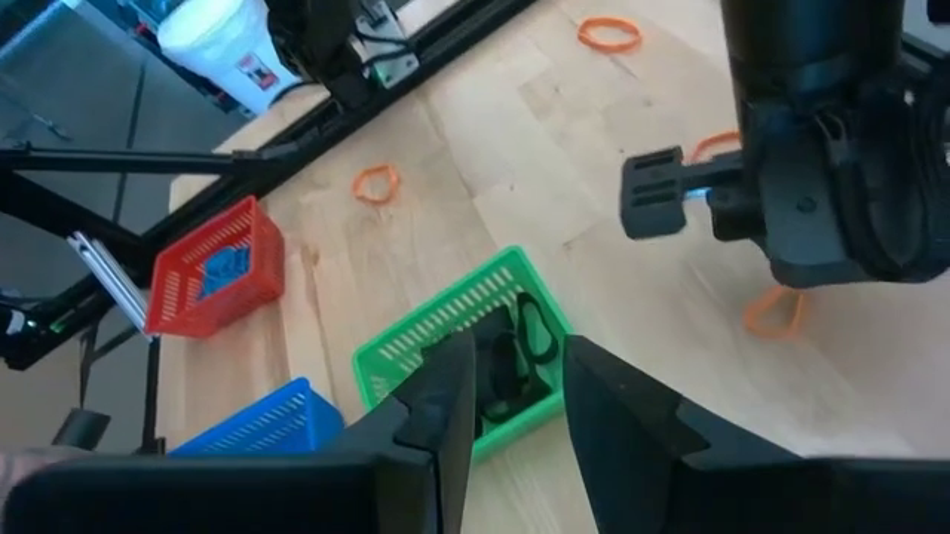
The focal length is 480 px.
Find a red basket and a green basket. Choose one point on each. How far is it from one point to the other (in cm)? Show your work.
Red basket: at (189, 316), depth ≈ 49.4 cm
Green basket: at (388, 358), depth ≈ 37.2 cm
Difference across the image ≈ 23.0 cm
Depth difference = 49.4 - 37.2 = 12.2 cm
Distance = √(difference across the image² + depth difference²) = √(23.0² + 12.2²) = 26.0 cm
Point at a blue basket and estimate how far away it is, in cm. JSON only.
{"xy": [291, 422], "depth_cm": 40.6}
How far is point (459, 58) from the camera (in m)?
0.57
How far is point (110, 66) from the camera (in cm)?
406.6
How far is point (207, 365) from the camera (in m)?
0.52
